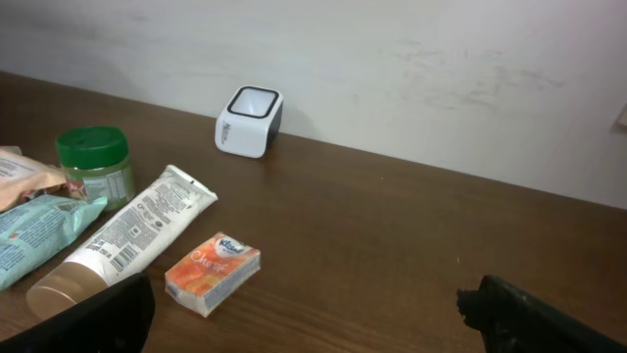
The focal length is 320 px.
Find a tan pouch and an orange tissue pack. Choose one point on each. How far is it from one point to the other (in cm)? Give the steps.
Tan pouch: pixel (26, 176), depth ≈ 37.5 cm
Orange tissue pack: pixel (214, 269), depth ≈ 28.5 cm
Offset across the image ≈ 26.4 cm
Depth offset = 37.5 − 28.5 = 9.0 cm
Straight-line distance = √(offset across the image² + depth offset²) = √(26.4² + 9.0²) = 27.9 cm
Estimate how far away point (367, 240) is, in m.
0.39
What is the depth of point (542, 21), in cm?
45.9
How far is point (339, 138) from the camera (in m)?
0.63
